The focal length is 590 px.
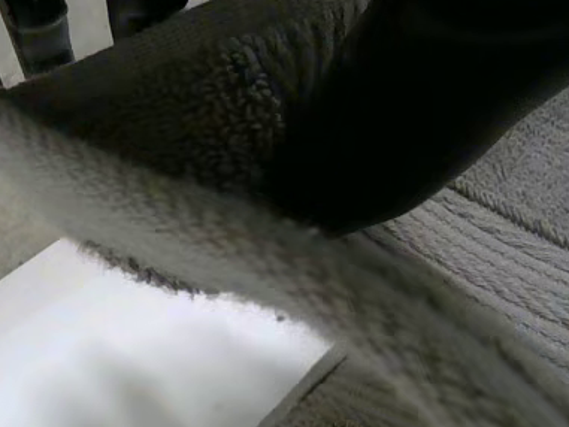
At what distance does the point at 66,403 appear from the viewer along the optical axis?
266 millimetres

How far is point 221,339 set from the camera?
269 millimetres

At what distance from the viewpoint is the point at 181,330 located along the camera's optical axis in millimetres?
285

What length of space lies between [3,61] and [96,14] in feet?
0.321

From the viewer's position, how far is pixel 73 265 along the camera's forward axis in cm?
44.1

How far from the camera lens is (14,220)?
509 mm

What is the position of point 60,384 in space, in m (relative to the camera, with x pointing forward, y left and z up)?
(0.284, 0.115, -0.087)

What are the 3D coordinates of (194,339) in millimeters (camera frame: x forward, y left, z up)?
(275, 43, -60)

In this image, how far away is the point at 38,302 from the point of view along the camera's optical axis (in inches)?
15.80

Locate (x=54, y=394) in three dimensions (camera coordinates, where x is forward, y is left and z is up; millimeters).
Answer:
(276, 115, -90)

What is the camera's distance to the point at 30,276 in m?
0.464

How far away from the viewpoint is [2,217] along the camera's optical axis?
1.651 feet

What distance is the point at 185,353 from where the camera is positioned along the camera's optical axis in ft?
0.879
